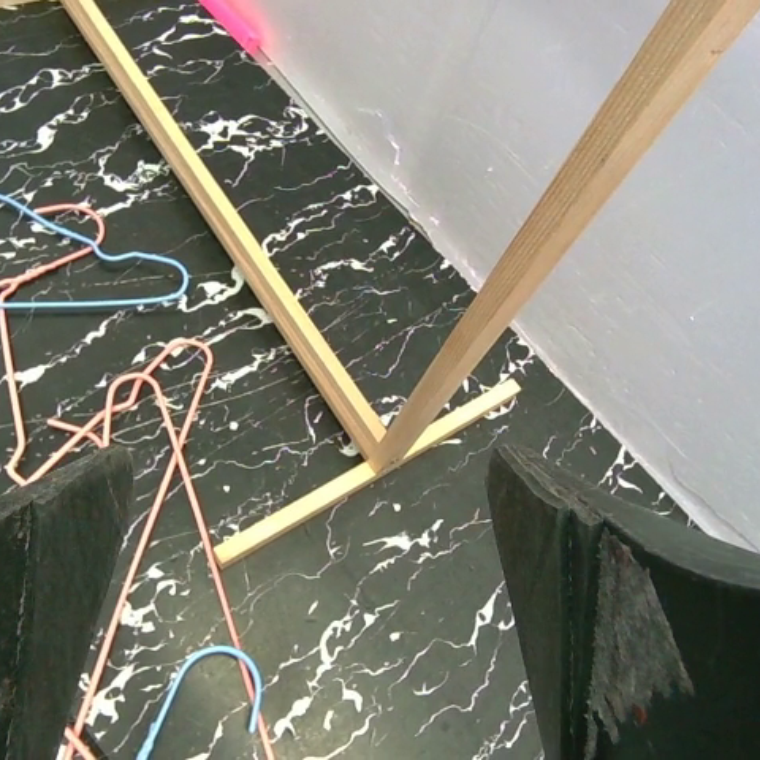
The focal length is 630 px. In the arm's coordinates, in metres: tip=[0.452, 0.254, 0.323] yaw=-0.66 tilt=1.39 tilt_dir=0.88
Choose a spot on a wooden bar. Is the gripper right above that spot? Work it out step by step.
Wooden bar: at (461, 415)
Spot straight below the gripper: (243, 630)
Gap right in the image ≈ 0.156 m
Gap up in the image ≈ 0.155 m
Image right, in the arm's axes = (cos(yaw), sin(yaw)) = (cos(-0.66), sin(-0.66)) = (0.790, -0.613)
Image up, in the arm's axes = (-sin(yaw), cos(yaw)) = (0.613, 0.790)
Move = gap right * image right + gap up * image up = 0.156 * (0.790, -0.613) + 0.155 * (0.613, 0.790) = (0.218, 0.027) m
Goal = tip + move = (0.452, 0.254) + (0.218, 0.027) = (0.670, 0.281) m
Length of the move = sqrt(0.218^2 + 0.027^2) = 0.220 m
Lined up (within 0.02 m)? 0.220 >= 0.02, so no
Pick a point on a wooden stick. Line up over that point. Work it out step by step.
Wooden stick: at (694, 32)
Spot straight below the gripper: (243, 630)
Gap right in the image ≈ 0.084 m
Gap up in the image ≈ 0.091 m
Image right, in the arm's axes = (cos(yaw), sin(yaw)) = (cos(-0.66), sin(-0.66)) = (0.790, -0.613)
Image up, in the arm's axes = (-sin(yaw), cos(yaw)) = (0.613, 0.790)
Move = gap right * image right + gap up * image up = 0.084 * (0.790, -0.613) + 0.091 * (0.613, 0.790) = (0.122, 0.020) m
Goal = tip + move = (0.452, 0.254) + (0.122, 0.020) = (0.574, 0.274) m
Length of the move = sqrt(0.122^2 + 0.020^2) = 0.124 m
Lined up already (within 0.02 m)? 0.124 >= 0.02, so no
